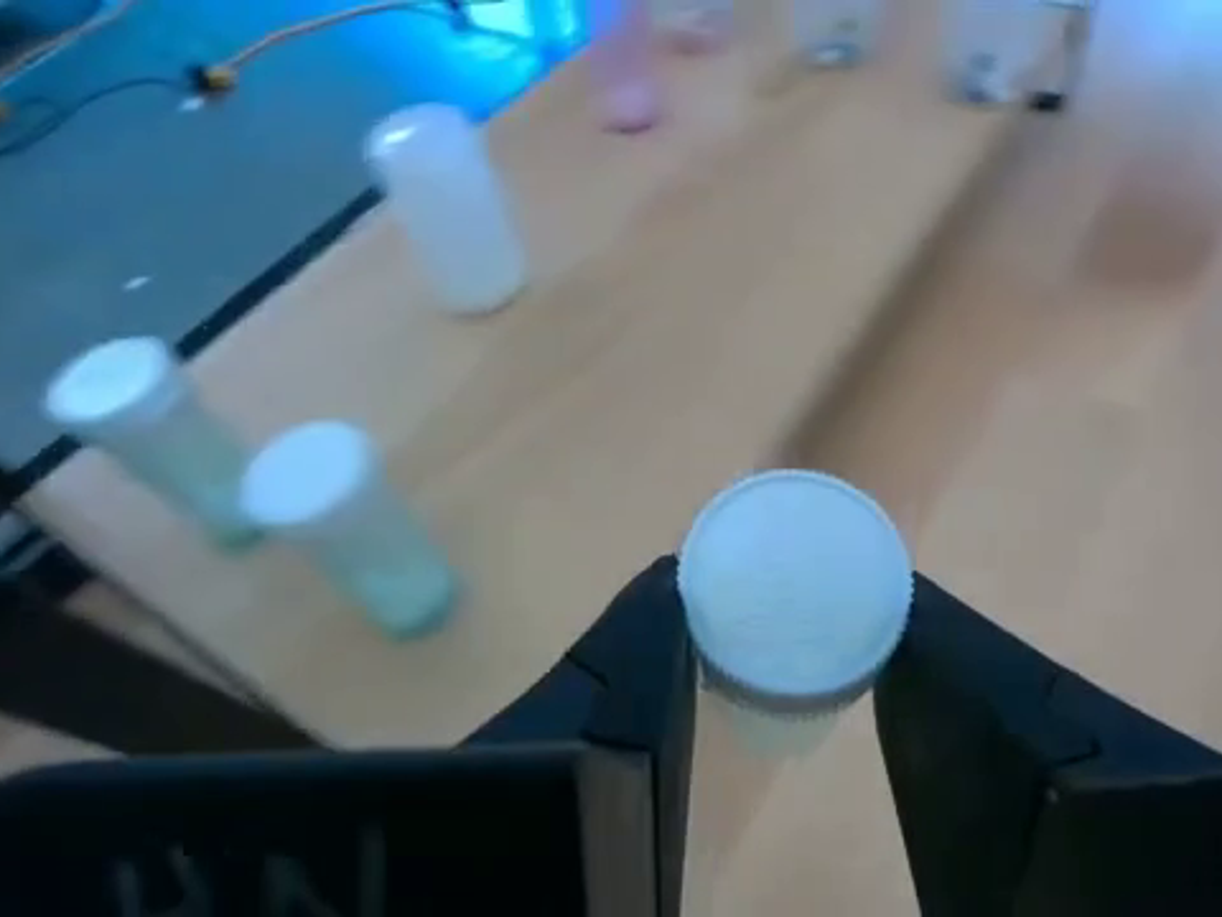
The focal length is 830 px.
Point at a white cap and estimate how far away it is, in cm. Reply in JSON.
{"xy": [795, 561], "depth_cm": 9.2}
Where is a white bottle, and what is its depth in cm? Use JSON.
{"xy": [426, 151], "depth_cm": 24.3}
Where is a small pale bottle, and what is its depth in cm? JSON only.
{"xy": [319, 497], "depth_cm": 17.0}
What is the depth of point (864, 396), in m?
0.30
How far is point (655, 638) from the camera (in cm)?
8.1
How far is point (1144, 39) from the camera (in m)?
0.42
